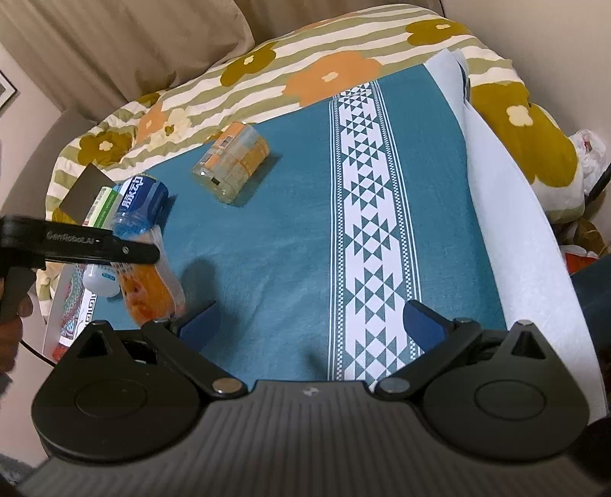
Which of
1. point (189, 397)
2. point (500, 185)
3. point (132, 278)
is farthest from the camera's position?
point (132, 278)

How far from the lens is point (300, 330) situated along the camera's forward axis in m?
0.213

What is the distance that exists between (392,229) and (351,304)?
0.068m

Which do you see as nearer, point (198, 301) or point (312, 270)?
point (312, 270)

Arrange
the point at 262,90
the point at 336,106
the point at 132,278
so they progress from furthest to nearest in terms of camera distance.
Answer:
the point at 262,90, the point at 336,106, the point at 132,278

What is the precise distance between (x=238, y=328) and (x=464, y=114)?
262 mm

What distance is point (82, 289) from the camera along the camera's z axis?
0.387m

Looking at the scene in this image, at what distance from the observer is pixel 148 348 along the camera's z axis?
0.077 m

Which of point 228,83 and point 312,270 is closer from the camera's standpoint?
point 312,270

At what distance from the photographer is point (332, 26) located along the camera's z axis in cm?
83.8

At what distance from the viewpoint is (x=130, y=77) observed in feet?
3.836

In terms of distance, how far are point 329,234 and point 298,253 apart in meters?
0.032

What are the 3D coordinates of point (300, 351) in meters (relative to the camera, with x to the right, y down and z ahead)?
(-0.007, 0.085, 0.204)

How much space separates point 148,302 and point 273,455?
0.210m

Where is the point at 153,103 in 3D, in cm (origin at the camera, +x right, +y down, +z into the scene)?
(-87.6, -76.3, 128.7)

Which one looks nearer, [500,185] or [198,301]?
[500,185]

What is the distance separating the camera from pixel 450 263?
18.9 centimetres

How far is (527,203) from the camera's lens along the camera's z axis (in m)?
0.130

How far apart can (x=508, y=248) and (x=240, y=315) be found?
214 millimetres

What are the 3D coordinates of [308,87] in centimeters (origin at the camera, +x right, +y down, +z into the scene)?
(-0.3, -41.5, 70.2)

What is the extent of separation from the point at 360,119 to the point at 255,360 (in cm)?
27.1

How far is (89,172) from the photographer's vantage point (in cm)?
77.2

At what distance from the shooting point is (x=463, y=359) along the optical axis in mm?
69
